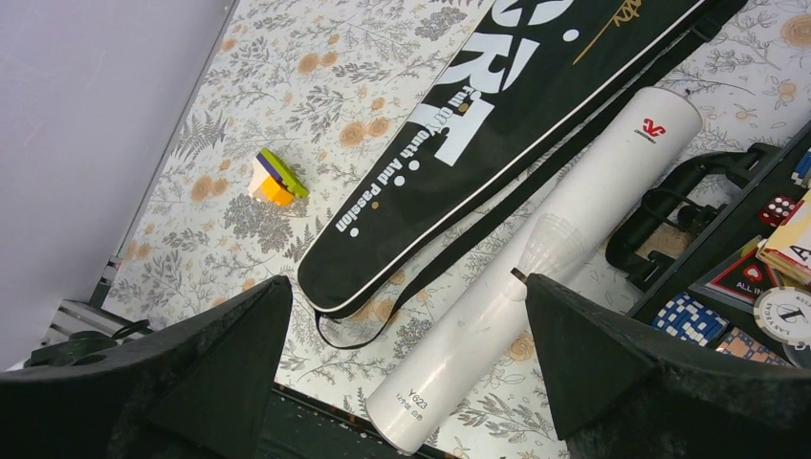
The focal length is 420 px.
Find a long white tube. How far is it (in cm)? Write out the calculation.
Position in the image: (640, 143)
Edge pixels: (383, 435), (681, 97)
Size in the image = sqrt((681 - 383)^2 + (435 - 97)^2) = 451 px
Physical size ≈ 38.8 cm
Depth = focal length * physical size / size in the image = 420 * 38.8 / 451 = 36.1 cm
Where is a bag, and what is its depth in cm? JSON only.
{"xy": [547, 57], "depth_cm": 44.8}
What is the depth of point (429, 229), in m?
0.440
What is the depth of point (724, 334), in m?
0.284
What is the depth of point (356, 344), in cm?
46.7
